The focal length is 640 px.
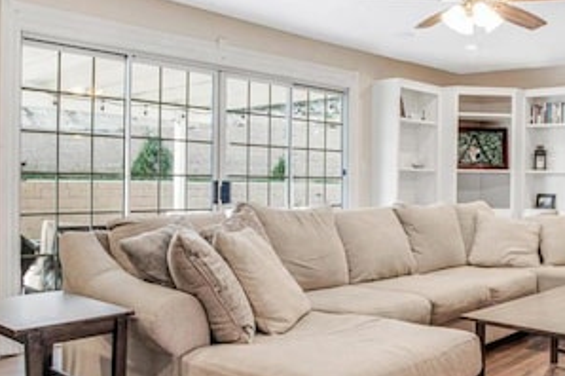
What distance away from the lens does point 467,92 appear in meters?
6.60

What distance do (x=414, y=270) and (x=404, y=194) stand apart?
2459 millimetres

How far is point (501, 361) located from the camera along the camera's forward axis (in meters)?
3.66

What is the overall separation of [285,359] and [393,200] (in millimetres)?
4207

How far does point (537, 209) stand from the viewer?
6.55 meters

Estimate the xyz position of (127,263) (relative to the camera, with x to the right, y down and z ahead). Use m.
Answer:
(-0.63, 0.31, 2.86)

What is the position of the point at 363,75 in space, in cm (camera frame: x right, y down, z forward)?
(81, -113, 638)

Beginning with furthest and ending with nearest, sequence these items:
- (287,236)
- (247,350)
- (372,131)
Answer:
(372,131)
(287,236)
(247,350)

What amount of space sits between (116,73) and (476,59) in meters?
3.73

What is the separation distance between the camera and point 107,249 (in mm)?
2967

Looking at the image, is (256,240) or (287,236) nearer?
(256,240)

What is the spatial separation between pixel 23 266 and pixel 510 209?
15.1 feet

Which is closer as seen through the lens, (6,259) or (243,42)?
(6,259)

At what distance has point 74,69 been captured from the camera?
457cm

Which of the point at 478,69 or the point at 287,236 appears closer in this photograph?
the point at 287,236

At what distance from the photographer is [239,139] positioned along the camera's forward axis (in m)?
5.43

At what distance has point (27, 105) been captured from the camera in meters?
4.37

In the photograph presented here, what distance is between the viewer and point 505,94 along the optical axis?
6589 millimetres

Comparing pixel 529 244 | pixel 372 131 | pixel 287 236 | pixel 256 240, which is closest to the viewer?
pixel 256 240

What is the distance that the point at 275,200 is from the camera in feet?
18.7

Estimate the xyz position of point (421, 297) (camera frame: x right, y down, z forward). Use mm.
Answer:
(768, 602, 3456)

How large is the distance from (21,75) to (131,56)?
753 mm

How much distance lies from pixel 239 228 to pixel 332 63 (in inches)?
130
